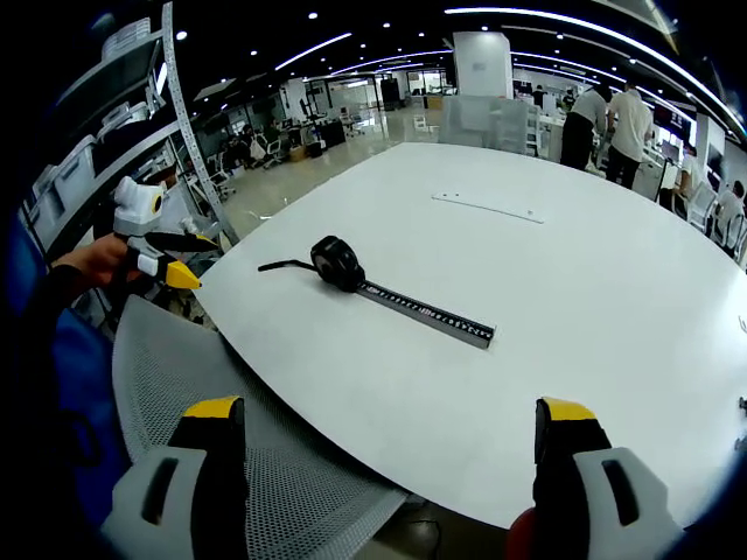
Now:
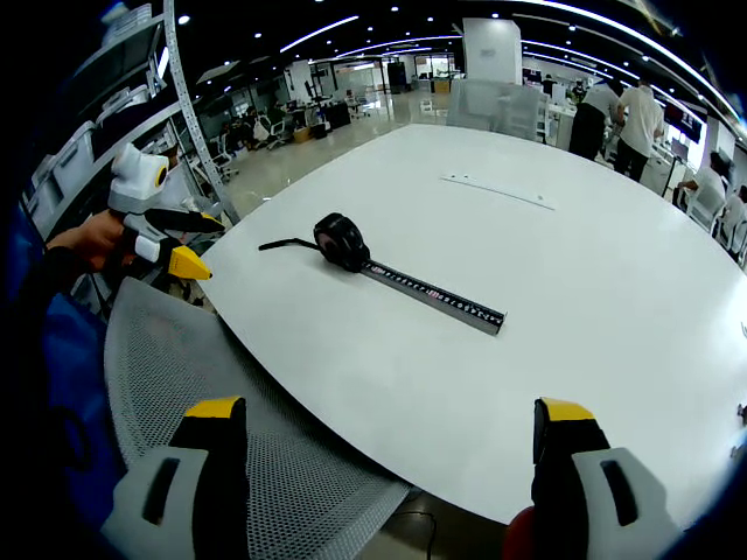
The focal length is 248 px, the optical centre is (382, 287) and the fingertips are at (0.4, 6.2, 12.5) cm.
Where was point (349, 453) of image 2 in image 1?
[347, 462]
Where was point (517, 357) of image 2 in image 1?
[510, 367]
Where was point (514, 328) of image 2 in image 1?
[503, 343]
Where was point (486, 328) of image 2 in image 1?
[477, 342]
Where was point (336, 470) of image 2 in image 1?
[335, 478]
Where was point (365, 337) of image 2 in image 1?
[361, 354]
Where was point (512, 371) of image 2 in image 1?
[505, 382]
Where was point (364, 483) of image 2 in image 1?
[363, 490]
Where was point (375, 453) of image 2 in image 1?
[373, 461]
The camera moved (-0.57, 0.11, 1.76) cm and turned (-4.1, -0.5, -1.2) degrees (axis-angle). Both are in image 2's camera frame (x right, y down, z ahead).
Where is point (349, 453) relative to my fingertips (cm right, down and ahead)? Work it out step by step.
Same point in image 1: (347, 462)
Lens distortion: too large to triangulate
Estimated depth ≈ 23.5 cm
Right of the camera ≈ -3.8 cm
Down from the camera ≈ 18.9 cm
From the fingertips = (right, down, depth) − fingertips = (-3.8, 18.9, 23.5) − (0.4, 6.2, 12.5) = (-4.2, 12.7, 11.0) cm
Between the fingers? no
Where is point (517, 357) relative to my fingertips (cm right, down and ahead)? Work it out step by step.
Same point in image 1: (510, 367)
Lens distortion: too large to triangulate
Estimated depth ≈ 26.5 cm
Right of the camera ≈ 16.6 cm
Down from the camera ≈ 8.7 cm
From the fingertips = (right, down, depth) − fingertips = (16.6, 8.7, 26.5) − (0.4, 6.2, 12.5) = (16.2, 2.5, 14.0) cm
Between the fingers? no
